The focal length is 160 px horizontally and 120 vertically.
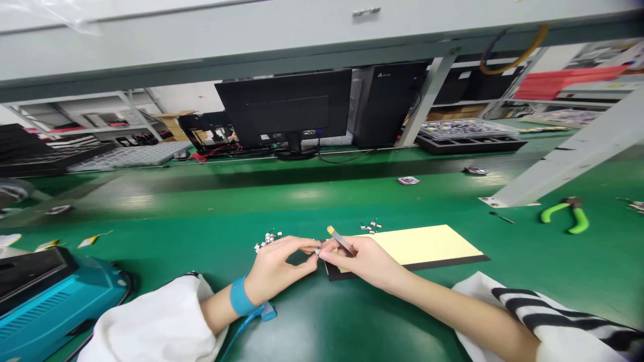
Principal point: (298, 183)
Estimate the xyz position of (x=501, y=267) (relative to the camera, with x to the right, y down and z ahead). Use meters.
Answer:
(0.322, 0.178, 0.248)

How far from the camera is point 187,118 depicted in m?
0.616

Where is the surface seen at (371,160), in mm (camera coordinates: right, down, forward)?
(280, -120, 608)

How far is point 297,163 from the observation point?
642mm

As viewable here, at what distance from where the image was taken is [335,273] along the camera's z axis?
9.85 inches

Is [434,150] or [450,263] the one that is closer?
[450,263]

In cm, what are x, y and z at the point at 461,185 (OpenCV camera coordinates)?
(44.3, 0.6, 42.4)

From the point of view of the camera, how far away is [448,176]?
0.469 m

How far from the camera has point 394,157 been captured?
24.26 inches

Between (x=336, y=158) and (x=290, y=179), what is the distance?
218mm

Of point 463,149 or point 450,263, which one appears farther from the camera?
point 463,149

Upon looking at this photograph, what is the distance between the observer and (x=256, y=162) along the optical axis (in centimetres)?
68.3

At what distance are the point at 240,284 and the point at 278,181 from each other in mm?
477

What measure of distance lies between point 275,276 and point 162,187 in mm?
635

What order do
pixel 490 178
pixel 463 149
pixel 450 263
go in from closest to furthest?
1. pixel 450 263
2. pixel 490 178
3. pixel 463 149

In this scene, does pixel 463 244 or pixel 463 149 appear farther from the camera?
pixel 463 149

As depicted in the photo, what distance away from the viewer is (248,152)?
2.419 ft

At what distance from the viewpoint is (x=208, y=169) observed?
0.694 metres

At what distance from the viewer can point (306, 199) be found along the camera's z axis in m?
0.430

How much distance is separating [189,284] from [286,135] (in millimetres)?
631

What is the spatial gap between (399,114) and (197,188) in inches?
32.53

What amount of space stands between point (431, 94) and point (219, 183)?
84.3 cm

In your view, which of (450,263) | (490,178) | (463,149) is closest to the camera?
(450,263)
